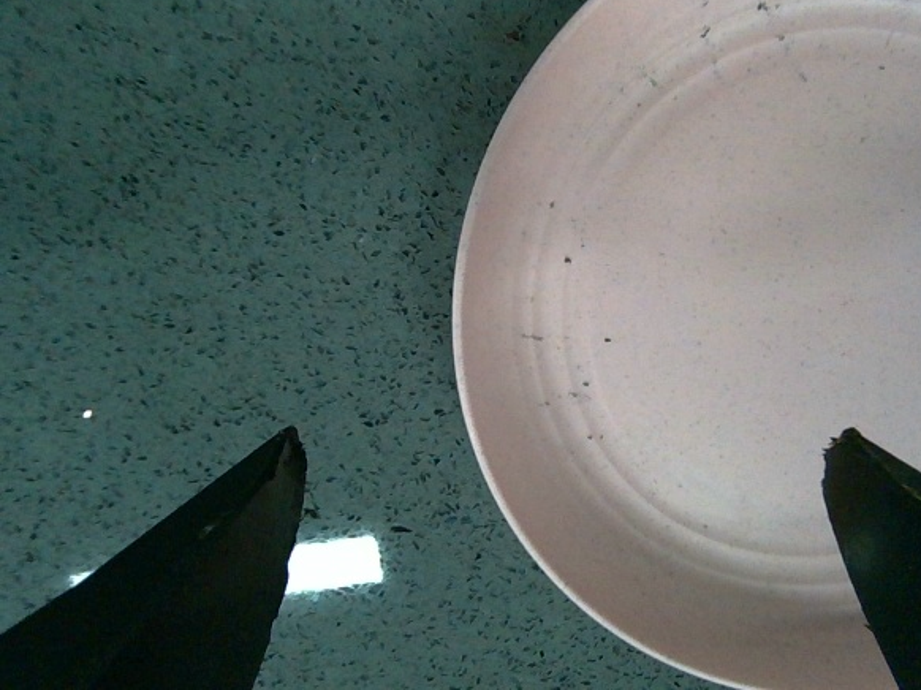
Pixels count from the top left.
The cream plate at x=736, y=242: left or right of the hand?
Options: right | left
right
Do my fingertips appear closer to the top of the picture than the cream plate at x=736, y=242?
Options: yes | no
no
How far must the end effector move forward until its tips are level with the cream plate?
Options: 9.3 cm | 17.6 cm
9.3 cm
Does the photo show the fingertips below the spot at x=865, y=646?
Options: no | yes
no
